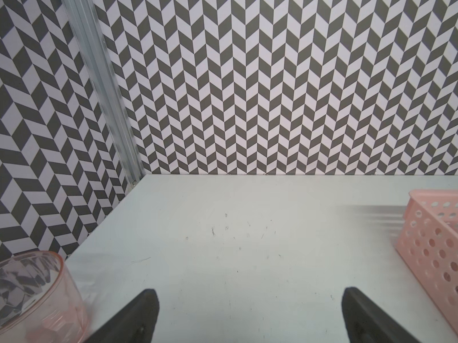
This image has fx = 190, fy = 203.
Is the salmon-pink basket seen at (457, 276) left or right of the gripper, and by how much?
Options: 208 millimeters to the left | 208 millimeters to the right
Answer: 208 millimeters to the right
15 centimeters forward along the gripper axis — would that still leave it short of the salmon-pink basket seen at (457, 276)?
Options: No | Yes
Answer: No
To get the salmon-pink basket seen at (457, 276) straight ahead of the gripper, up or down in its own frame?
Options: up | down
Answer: down
